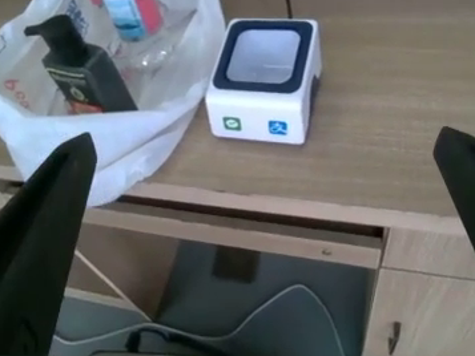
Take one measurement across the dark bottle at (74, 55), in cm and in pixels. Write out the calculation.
Physical size ≈ 9.8 cm
Edge pixels: (51, 18), (107, 110)
Size in pixels = √((107 - 51)² + (110 - 18)²) = 108 px
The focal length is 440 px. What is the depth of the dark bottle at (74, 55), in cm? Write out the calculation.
Depth = focal length × physical size / size in pixels = 440 × 9.8 / 108 = 39.9 cm
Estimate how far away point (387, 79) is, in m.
0.467
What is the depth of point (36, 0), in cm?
51.6
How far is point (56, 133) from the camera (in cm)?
40.3
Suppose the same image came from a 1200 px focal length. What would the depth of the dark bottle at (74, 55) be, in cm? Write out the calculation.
Depth = focal length × physical size / size in pixels = 1200 × 9.8 / 108 = 108.9 cm
